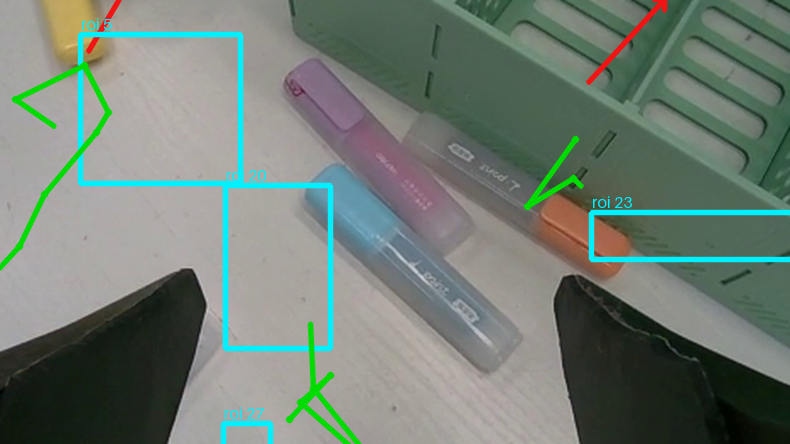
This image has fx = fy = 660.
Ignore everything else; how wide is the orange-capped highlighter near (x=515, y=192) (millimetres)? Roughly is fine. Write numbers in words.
Twenty-three millimetres.
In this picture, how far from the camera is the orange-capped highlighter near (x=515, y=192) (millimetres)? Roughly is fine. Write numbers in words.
Three hundred eight millimetres.
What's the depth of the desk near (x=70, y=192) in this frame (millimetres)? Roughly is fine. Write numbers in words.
Three hundred eleven millimetres.
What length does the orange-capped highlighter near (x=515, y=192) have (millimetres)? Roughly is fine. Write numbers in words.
One hundred fifteen millimetres.
